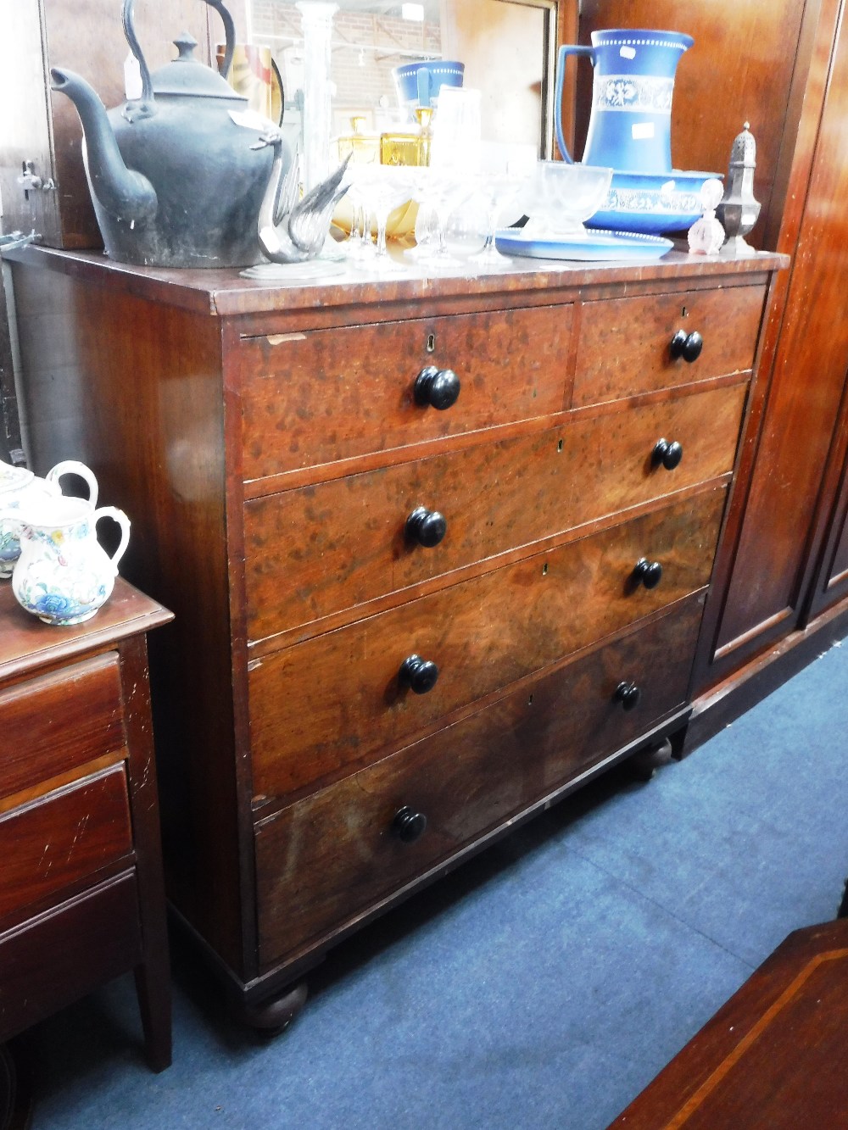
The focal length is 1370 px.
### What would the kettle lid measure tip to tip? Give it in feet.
It's 0.4 feet long.

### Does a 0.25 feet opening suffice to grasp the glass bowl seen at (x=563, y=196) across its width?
no

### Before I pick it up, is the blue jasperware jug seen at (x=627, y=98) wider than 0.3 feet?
yes

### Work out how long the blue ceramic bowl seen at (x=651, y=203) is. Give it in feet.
It's 0.9 feet long.

